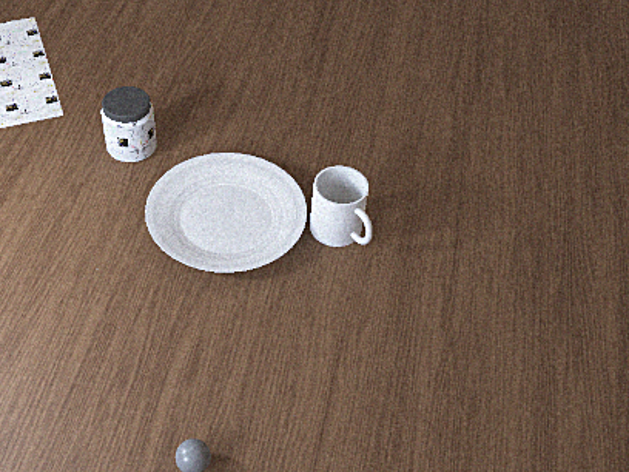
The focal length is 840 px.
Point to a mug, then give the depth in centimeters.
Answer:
[339, 218], 121.5 centimeters

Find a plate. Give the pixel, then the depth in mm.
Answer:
(225, 212), 1288 mm

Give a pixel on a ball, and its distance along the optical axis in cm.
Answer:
[193,457], 98.4 cm

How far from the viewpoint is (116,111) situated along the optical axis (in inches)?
50.33

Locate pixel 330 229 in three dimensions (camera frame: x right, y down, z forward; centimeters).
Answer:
(2.3, -1.1, 123.6)

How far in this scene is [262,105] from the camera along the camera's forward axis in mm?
1462

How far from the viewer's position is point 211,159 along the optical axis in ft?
4.383

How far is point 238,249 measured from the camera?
1.242 meters

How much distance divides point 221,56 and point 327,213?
0.487 metres

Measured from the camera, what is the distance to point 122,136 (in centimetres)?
129.9

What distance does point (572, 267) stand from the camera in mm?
1271

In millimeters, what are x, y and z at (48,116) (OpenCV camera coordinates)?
(-454, -204, 1406)

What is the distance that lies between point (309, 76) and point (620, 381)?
74.7 cm

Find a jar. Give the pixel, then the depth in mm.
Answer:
[128, 124], 1286 mm

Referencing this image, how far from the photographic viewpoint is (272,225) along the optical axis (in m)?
1.276

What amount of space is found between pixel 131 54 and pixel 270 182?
0.422 m

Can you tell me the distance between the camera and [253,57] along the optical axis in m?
1.548
